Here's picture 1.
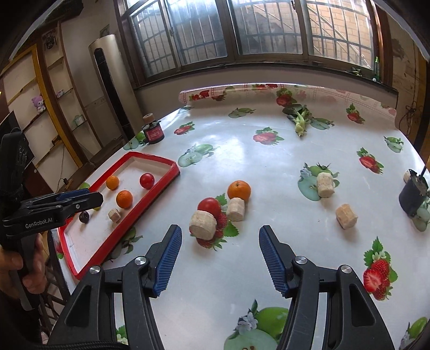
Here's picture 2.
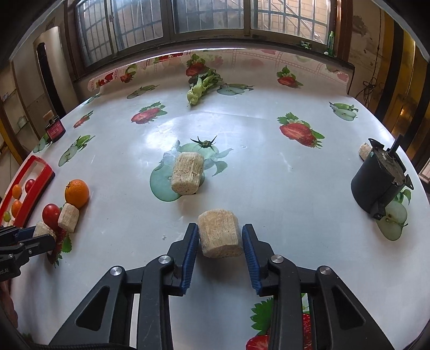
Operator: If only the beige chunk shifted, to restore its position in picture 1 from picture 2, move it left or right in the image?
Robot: right
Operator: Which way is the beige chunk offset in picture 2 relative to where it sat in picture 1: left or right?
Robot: left
